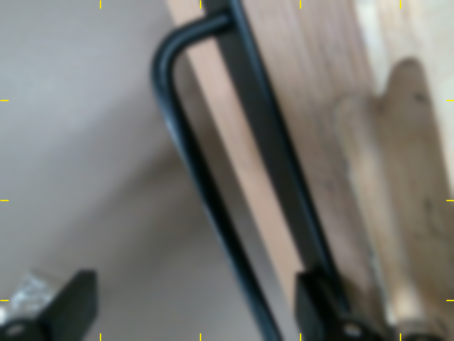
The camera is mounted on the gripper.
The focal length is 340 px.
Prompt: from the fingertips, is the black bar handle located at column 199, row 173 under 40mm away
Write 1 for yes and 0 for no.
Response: 0

